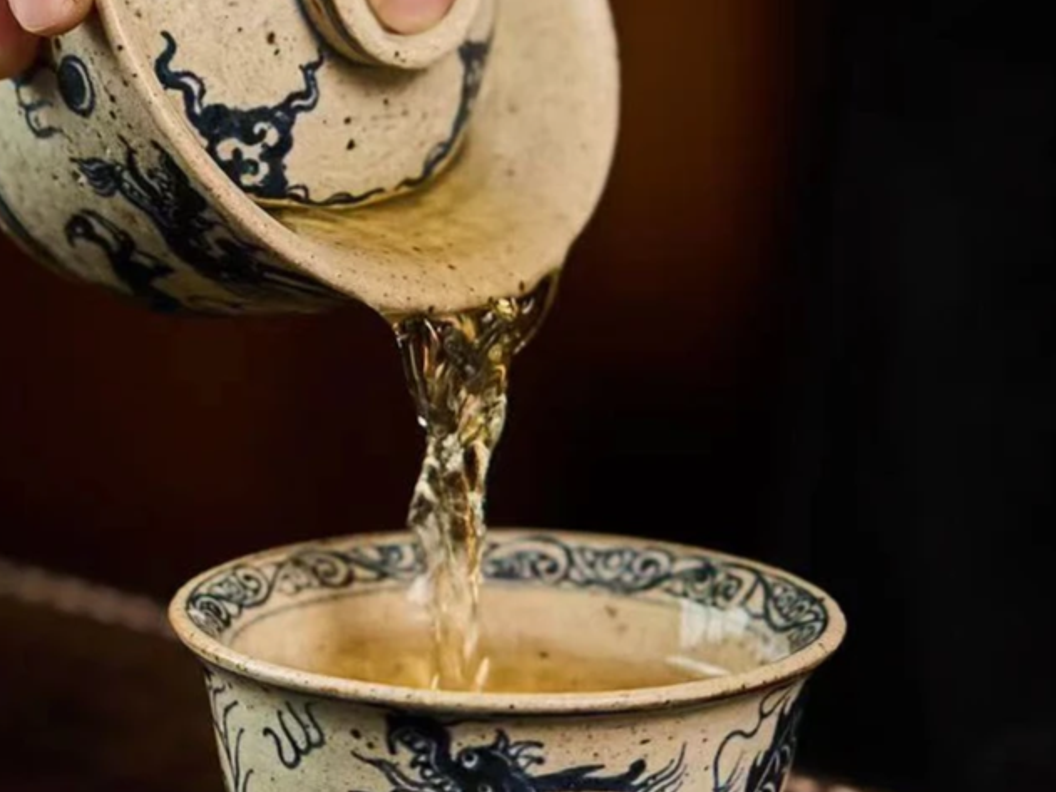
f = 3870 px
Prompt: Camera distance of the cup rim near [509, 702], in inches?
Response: 18.0 in

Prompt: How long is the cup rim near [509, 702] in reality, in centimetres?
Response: 7.9 cm

